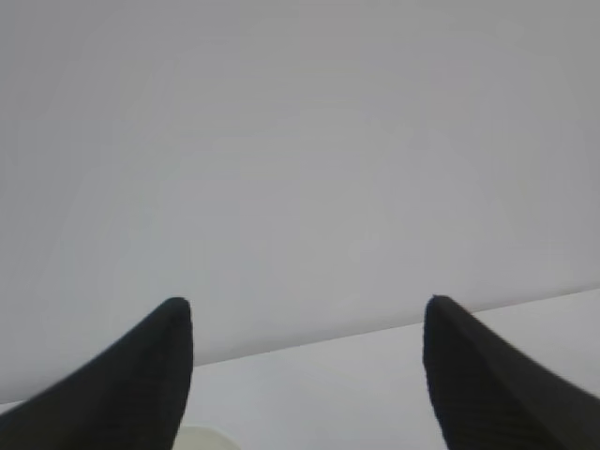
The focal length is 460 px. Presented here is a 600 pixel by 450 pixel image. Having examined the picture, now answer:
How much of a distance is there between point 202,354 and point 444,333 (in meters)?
0.446

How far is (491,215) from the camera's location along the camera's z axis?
597mm

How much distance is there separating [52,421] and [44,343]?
42.4 cm

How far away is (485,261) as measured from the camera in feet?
2.059

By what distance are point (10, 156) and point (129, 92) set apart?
10.1cm

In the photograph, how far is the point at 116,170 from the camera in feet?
1.284

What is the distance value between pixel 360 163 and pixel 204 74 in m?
0.187

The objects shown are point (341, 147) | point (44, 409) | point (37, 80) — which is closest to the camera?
point (44, 409)

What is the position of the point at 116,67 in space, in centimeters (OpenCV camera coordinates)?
(-14.2, -11.0, 35.9)

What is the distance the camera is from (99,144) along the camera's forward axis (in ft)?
1.239

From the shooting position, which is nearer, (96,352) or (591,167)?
(96,352)

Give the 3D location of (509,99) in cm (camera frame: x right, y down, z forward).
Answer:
(24.0, -12.6, 53.3)

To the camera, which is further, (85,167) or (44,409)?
(85,167)

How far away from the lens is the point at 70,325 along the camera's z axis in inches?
17.01

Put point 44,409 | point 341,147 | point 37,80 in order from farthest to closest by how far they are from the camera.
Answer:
point 341,147, point 37,80, point 44,409

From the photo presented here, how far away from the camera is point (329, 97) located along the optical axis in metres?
0.442

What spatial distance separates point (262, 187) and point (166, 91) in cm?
12.7

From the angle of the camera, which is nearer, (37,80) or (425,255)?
(37,80)

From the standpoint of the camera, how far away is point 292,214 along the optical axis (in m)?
0.480

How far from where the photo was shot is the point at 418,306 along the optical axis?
0.617 m

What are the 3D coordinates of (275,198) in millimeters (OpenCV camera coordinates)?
(-25, -12, 463)

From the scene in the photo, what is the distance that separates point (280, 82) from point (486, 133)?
26.6cm

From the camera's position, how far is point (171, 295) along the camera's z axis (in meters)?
0.460
